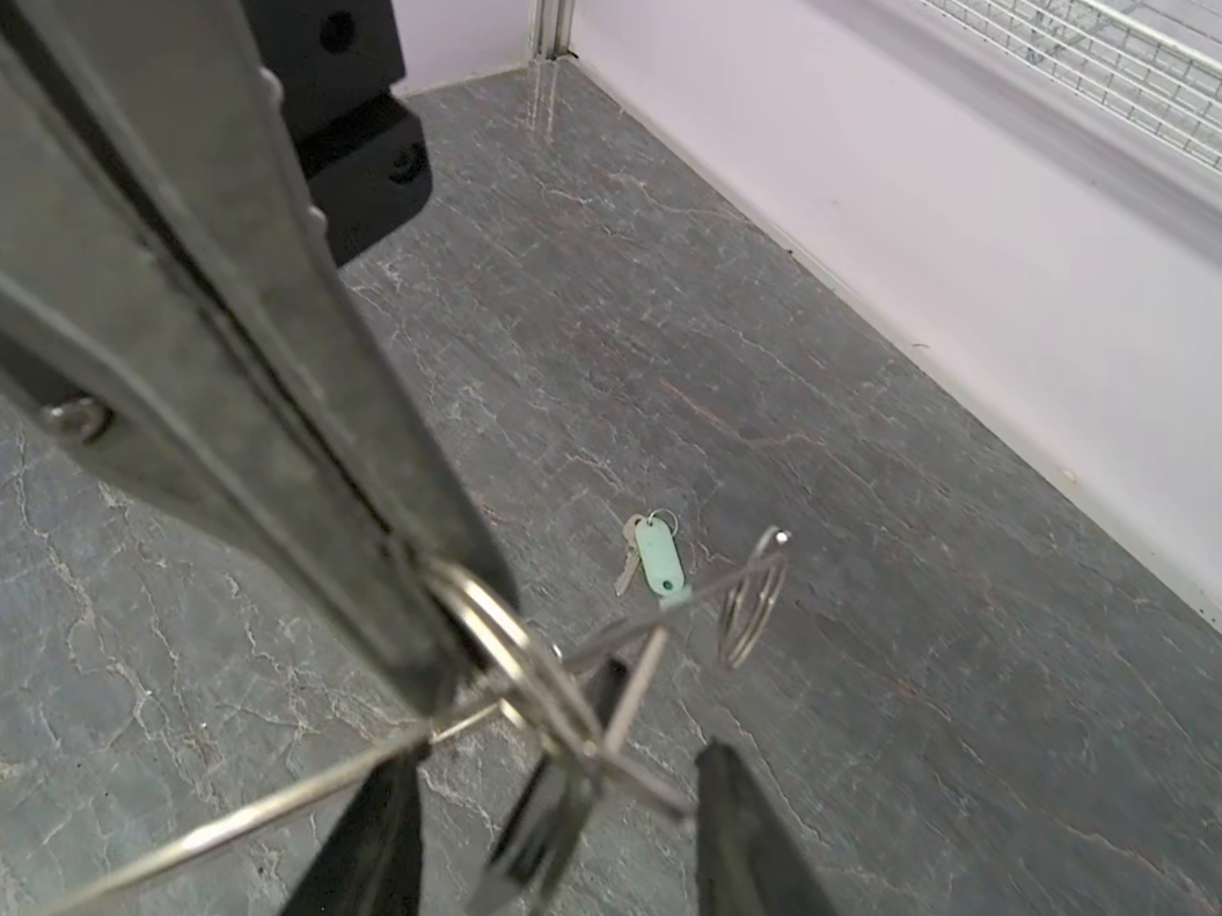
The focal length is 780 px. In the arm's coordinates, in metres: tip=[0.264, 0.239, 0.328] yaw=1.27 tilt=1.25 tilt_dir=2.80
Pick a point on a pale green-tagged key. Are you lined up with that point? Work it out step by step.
Pale green-tagged key: pixel (657, 556)
Where the gripper would land, going straight down: (556, 799)
Error right in the picture ~ 0.099 m
Error up in the picture ~ 0.225 m
Picture right, in the arm's axes = (cos(yaw), sin(yaw)) = (cos(1.27), sin(1.27)) = (0.296, 0.955)
Picture up, in the arm's axes = (-sin(yaw), cos(yaw)) = (-0.955, 0.296)
Move = error right * picture right + error up * picture up = 0.099 * (0.296, 0.955) + 0.225 * (-0.955, 0.296) = (-0.186, 0.161) m
Goal = tip + move = (0.264, 0.239) + (-0.186, 0.161) = (0.078, 0.400) m
Length of the move = sqrt((-0.186)**2 + 0.161**2) = 0.246 m
Lined up (within 0.02 m)? 0.246 >= 0.02, so no
